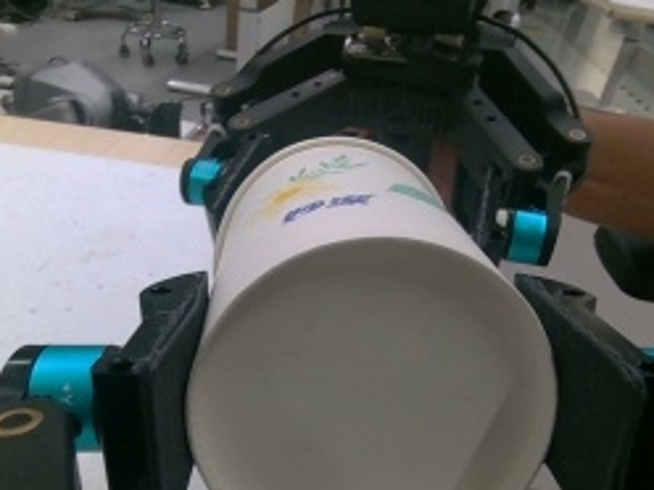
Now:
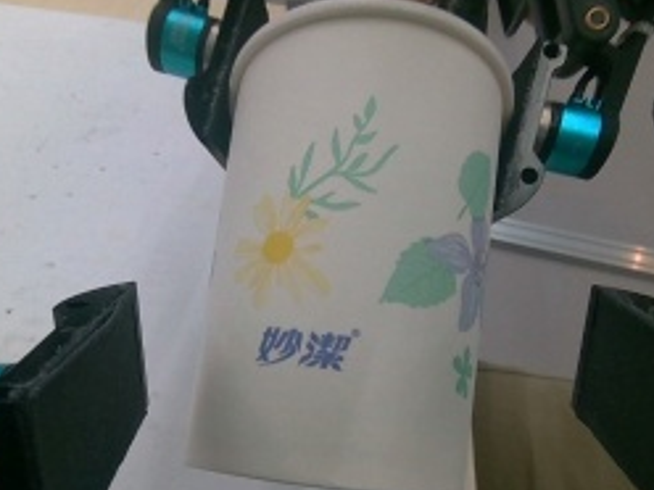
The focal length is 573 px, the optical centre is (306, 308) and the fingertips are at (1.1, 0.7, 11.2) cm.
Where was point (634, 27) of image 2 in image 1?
[558, 174]
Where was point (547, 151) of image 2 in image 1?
[507, 246]
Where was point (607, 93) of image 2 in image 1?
[548, 207]
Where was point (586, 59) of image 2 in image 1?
[526, 185]
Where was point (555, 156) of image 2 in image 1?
[514, 248]
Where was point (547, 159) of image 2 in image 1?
[508, 252]
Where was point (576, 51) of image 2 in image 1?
[518, 179]
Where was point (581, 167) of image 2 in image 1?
[537, 255]
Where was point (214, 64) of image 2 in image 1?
[230, 190]
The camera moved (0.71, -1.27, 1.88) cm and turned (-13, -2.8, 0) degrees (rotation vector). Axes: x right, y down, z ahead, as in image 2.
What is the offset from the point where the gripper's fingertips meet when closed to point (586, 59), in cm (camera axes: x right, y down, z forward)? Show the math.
Match in image 1: (526, 185)
Lens distortion: small, but the parallax is too slight for a reliable depth
Depth by eye ≈ 13.2 cm
Right of the camera = (x − centre x) × depth / focal length = (586 − 306) × 13.2 / 573 = 6.5 cm
Down from the camera = (y − centre y) × depth / focal length = (59 − 308) × 13.2 / 573 = -5.7 cm
Offset = (right, down, depth) − fingertips = (6.5, -5.7, 13.2) − (1.1, 0.7, 11.2) = (5.4, -6.4, 2.0) cm
Would the fingertips close on that exact spot? no
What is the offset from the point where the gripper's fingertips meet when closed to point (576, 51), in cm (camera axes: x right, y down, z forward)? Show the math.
Match in image 1: (518, 179)
Lens distortion: small, but the parallax is too slight for a reliable depth
Depth by eye ≈ 13.2 cm
Right of the camera = (x − centre x) × depth / focal length = (576 − 306) × 13.2 / 573 = 6.2 cm
Down from the camera = (y − centre y) × depth / focal length = (51 − 308) × 13.2 / 573 = -5.9 cm
Offset = (right, down, depth) − fingertips = (6.2, -5.9, 13.2) − (1.1, 0.7, 11.2) = (5.1, -6.6, 2.0) cm
Would the fingertips close on that exact spot? no
